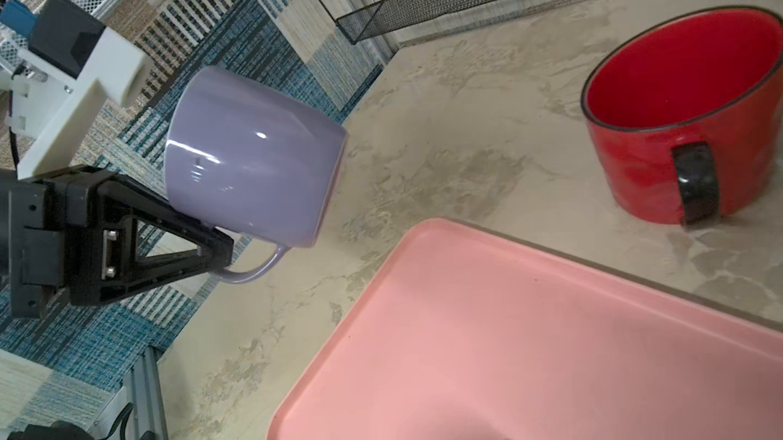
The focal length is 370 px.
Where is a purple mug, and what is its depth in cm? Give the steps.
Pixel: (254, 148)
Edge pixels: (165, 155), (326, 208)
Apparent span = sqrt((326 - 165)**2 + (208 - 155)**2) = 169 px
True span ~ 8.8 cm
Depth = focal length * true span / apparent span = 370 * 8.8 / 169 = 19.3 cm
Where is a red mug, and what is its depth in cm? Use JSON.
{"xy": [682, 96], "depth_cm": 24.3}
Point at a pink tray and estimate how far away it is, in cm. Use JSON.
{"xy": [711, 432], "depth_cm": 17.9}
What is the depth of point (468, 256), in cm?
33.2
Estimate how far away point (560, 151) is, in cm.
33.5
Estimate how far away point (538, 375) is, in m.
0.242
